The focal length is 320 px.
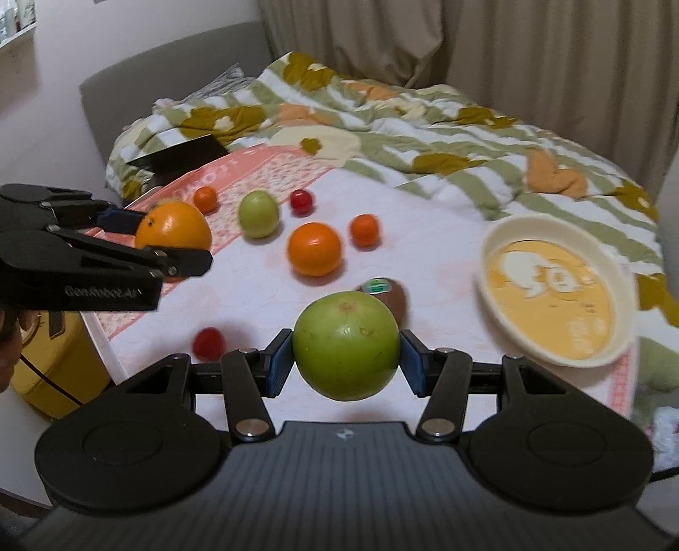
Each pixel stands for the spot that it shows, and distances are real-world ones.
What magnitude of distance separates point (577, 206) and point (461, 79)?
0.864 m

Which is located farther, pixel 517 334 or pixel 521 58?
pixel 521 58

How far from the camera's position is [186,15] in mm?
1049

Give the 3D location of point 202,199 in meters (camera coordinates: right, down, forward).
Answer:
(-0.196, -0.089, 0.405)

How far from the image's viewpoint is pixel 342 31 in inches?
48.64

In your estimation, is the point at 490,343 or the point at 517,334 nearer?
the point at 517,334

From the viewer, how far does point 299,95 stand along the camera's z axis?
43.15 inches

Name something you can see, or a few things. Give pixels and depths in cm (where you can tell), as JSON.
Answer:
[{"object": "cream oval dish", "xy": [556, 293], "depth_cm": 28.5}, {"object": "white cloth", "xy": [425, 237], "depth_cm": 36.0}, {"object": "green apple", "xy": [346, 344], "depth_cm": 11.7}, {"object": "yellow bin", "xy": [55, 360]}]

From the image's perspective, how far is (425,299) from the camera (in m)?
0.301

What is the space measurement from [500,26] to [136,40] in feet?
5.223

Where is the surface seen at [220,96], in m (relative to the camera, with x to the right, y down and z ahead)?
(-0.513, -0.697, 1.118)

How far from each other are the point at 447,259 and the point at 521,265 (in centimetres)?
8.7

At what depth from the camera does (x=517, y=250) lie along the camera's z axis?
0.328 metres

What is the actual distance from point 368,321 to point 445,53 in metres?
1.465

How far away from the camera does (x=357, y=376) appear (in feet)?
0.383

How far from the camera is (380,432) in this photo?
2.21 inches

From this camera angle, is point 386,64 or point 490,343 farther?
point 386,64

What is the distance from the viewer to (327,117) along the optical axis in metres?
1.005
